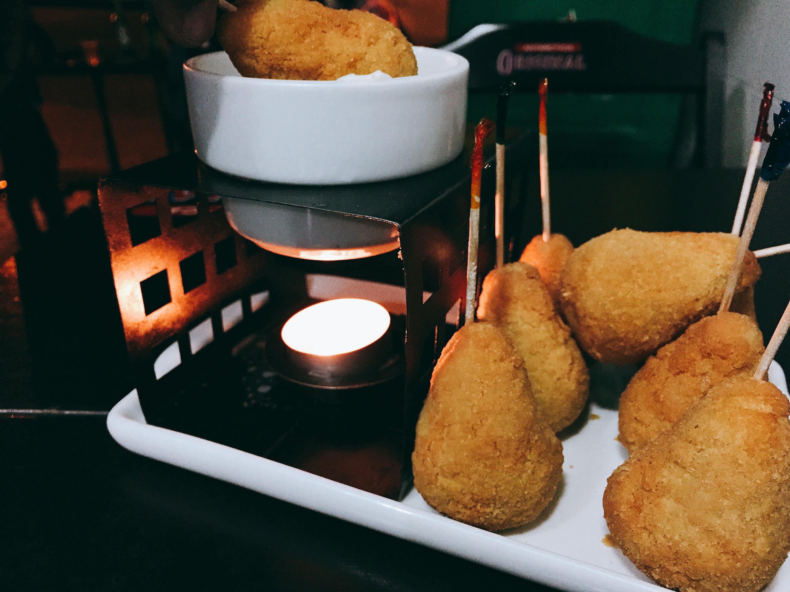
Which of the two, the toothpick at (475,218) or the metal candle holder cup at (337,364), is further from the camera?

The metal candle holder cup

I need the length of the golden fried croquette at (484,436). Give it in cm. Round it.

~6cm

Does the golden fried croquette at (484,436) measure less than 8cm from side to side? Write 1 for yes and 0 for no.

1

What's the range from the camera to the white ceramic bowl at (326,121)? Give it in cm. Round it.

~21cm

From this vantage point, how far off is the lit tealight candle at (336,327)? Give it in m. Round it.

~0.30m

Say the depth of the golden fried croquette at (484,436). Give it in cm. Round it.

~20cm

